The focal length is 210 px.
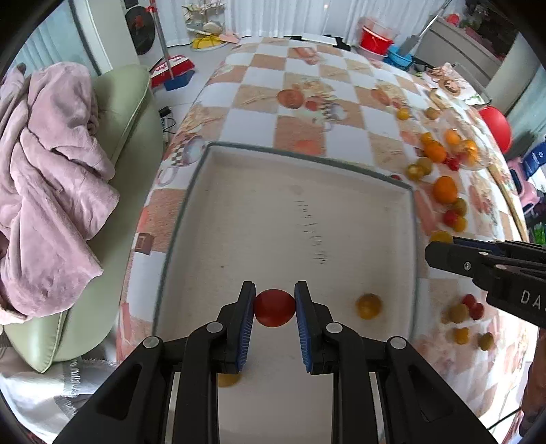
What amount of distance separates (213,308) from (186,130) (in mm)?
207

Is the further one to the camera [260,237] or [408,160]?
[408,160]

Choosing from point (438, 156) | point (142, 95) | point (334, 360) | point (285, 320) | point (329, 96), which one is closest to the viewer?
point (334, 360)

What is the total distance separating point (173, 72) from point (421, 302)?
1572mm

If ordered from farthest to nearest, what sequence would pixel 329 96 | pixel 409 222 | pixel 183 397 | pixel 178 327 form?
pixel 329 96 > pixel 409 222 > pixel 178 327 > pixel 183 397

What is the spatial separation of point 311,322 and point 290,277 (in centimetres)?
9.4

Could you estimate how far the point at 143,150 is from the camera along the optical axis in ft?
1.842

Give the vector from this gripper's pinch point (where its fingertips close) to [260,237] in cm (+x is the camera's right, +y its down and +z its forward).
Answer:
(-1.3, -3.1, 5.6)

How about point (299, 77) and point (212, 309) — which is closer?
point (212, 309)

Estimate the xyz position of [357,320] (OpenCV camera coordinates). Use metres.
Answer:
(0.074, 0.079, 0.168)

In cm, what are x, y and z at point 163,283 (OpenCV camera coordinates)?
(-8.4, 3.8, 13.9)

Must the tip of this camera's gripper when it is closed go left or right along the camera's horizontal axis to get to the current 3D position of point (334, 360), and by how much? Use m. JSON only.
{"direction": "right", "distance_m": 0.022}

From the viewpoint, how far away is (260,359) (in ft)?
0.505

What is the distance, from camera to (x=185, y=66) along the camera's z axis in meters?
0.952

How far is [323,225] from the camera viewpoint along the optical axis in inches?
7.65

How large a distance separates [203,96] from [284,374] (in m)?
0.352

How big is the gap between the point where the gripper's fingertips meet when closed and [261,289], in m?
0.045

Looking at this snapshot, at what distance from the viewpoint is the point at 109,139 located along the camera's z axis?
0.393 m

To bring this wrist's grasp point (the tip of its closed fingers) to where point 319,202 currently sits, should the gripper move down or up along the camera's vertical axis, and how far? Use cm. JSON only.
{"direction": "up", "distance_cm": 6.5}

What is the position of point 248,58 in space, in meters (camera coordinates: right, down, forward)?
(-0.050, -0.330, 0.294)

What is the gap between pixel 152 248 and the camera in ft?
0.579

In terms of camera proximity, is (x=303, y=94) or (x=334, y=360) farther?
(x=303, y=94)

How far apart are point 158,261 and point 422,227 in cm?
28.8

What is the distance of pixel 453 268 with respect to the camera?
0.098 meters

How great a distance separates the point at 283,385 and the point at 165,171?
243 mm

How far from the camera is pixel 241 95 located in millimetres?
253

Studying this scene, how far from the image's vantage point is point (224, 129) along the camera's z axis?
228 mm
